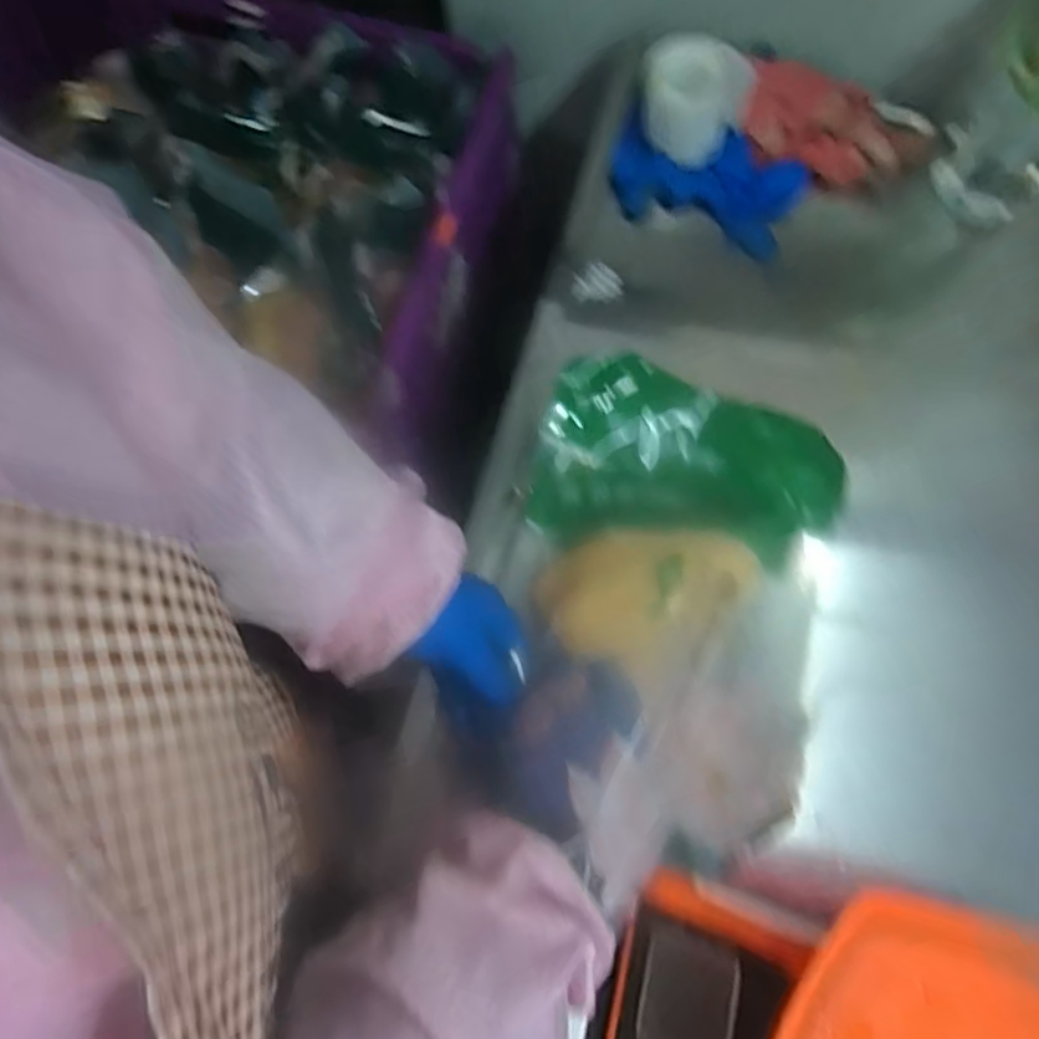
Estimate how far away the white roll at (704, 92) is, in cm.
61.4
